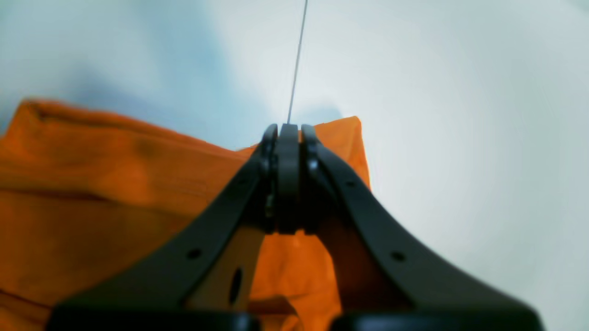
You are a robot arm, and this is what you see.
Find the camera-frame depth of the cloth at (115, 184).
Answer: Looks like 6.7 inches.
